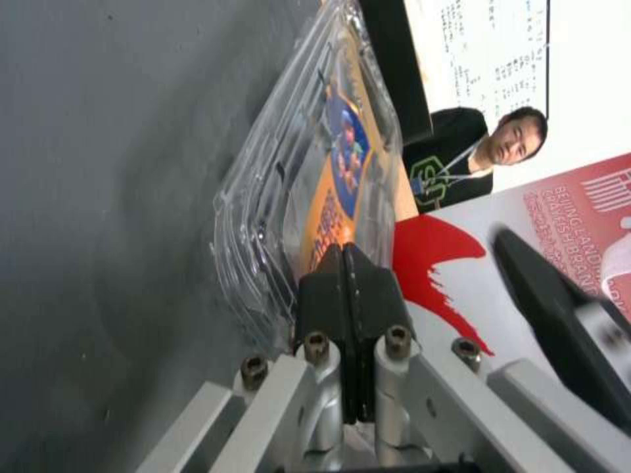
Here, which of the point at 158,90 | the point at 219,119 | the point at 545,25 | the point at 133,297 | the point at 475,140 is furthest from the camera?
the point at 545,25

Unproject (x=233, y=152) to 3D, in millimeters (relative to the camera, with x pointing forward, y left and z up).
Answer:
(144, 36, 30)

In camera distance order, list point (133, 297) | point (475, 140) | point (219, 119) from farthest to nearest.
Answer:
1. point (475, 140)
2. point (219, 119)
3. point (133, 297)

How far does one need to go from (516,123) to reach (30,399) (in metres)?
1.90

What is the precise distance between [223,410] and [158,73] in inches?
3.38

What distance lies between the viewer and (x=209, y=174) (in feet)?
0.41

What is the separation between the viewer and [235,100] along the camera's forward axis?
0.15m

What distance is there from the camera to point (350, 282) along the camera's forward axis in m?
0.12

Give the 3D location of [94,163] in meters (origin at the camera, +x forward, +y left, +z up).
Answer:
(0.083, 0.058, 0.015)

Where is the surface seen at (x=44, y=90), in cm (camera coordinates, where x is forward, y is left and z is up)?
(7.6, 6.4, 2.7)

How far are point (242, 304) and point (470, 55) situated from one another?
102.33 inches

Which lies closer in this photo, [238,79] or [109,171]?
[109,171]

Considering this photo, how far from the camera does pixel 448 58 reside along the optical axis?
228.5cm

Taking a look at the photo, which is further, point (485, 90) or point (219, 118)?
point (485, 90)

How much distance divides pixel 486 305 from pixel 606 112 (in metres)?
3.00

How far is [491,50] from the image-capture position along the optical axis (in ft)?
7.28

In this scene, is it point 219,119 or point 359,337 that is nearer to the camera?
point 359,337

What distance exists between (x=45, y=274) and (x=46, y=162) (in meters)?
0.02

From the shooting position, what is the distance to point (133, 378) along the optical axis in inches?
3.25

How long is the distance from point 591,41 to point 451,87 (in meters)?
0.88

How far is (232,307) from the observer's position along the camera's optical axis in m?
0.13

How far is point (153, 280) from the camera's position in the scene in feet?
0.30

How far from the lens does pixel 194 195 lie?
0.374 ft
